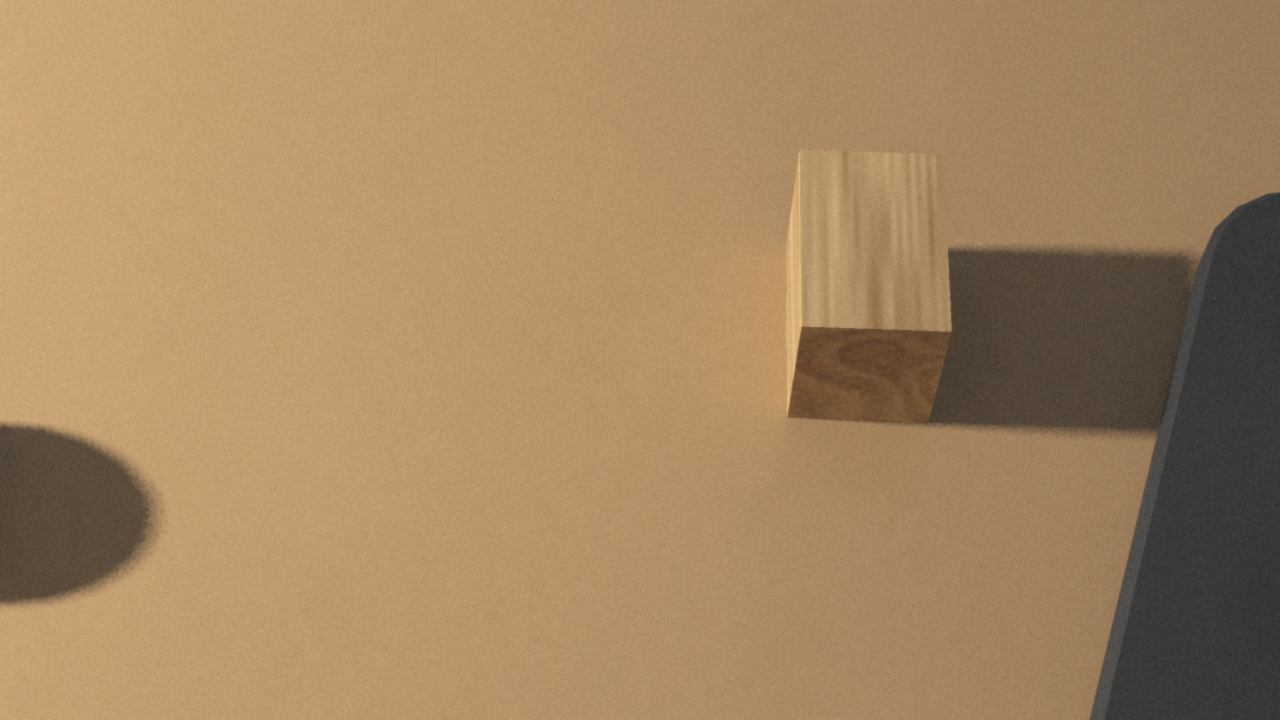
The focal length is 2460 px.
> depth of pixel column 298, row 663
(Unit: mm) Answer in a sentence.
The estimated depth of pixel column 298, row 663 from the camera is 488mm.
> is the camera less than 200mm away from the block seen at column 867, row 286
(yes/no)
no
> What depth does the camera see pixel column 1170, row 695 at (mm)? Answer in a sentence.
Measured from the camera, pixel column 1170, row 695 is 478mm away.
> what is distance of pixel column 1154, row 507 to the camera
(Unit: mm) Answer in a sentence.
Along the camera's viewing axis, pixel column 1154, row 507 is 499mm out.
> Pixel column 813, row 368 — depth (mm)? Answer in a sentence.
From the viewpoint of this photo, pixel column 813, row 368 is 502mm away.
